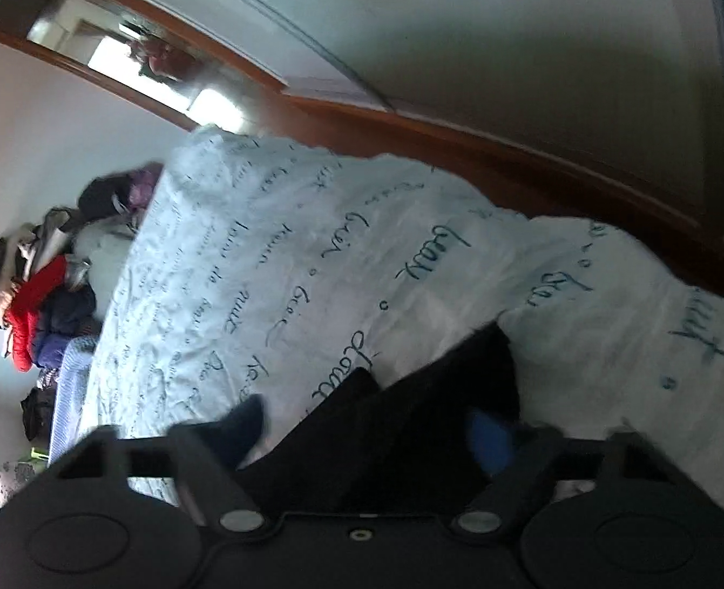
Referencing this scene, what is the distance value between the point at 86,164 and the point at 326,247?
100.44 inches

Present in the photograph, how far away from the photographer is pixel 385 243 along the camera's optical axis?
0.672ft

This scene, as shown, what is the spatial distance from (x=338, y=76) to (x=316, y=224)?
77.4cm

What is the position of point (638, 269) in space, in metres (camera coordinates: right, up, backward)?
(0.101, 0.010, -0.121)

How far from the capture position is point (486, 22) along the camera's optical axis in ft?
1.13

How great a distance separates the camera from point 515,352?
138 mm

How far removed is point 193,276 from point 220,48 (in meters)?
1.29

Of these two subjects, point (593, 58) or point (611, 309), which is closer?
point (611, 309)

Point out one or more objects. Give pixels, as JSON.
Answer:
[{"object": "pants", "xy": [413, 410]}]

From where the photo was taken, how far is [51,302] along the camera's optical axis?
1.65 m

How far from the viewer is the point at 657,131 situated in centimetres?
29.7

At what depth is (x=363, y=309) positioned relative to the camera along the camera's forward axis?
7.97 inches

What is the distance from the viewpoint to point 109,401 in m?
0.54

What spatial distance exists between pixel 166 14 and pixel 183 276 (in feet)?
4.13

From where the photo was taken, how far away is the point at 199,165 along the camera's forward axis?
48.3cm

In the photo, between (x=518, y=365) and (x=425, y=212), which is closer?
(x=518, y=365)

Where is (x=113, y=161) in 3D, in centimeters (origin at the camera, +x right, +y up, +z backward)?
(-156.3, 85.6, -207.8)

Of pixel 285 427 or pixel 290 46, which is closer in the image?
pixel 285 427
